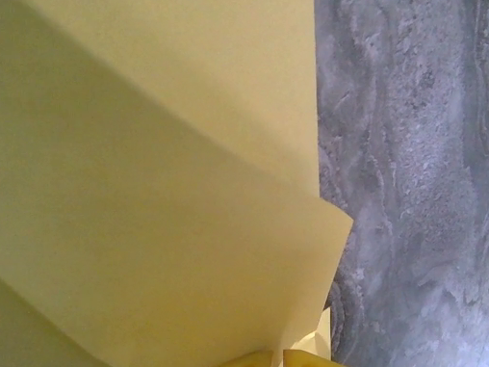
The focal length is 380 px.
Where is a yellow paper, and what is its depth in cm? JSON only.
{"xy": [175, 257], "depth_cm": 6.7}
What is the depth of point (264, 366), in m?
0.079
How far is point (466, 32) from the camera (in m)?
0.131
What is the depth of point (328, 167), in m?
0.095
